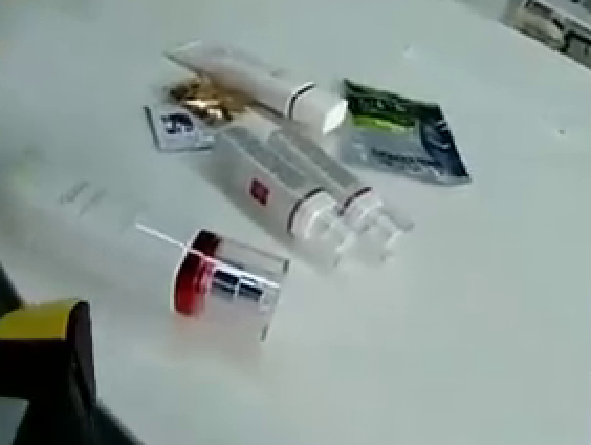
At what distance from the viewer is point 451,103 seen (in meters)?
0.492

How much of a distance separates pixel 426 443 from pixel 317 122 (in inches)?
10.27

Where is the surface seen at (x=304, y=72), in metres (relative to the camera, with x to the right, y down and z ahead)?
(0.009, -0.162, 0.460)

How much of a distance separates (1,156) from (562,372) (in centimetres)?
40.0

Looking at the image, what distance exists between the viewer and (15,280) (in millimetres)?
206

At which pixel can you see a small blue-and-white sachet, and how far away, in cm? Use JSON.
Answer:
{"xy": [179, 133], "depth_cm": 32.8}

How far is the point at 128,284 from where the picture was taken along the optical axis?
0.752 feet

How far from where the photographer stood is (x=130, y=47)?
411 millimetres

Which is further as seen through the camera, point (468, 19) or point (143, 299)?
point (468, 19)

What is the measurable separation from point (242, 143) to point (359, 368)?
16.5 centimetres

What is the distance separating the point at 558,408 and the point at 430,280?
123mm

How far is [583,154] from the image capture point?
1.600 feet

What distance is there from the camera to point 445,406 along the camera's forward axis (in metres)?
0.216

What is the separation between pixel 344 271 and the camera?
0.274 metres

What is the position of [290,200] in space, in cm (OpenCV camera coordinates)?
(-0.3, -1.4, 27.4)

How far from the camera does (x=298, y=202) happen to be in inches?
10.70

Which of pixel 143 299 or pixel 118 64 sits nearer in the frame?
pixel 143 299

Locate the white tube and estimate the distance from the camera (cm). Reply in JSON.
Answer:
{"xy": [244, 82], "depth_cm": 38.5}

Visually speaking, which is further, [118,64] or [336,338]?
[118,64]

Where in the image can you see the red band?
(191, 276)

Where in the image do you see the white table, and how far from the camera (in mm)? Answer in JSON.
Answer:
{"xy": [564, 238], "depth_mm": 346}
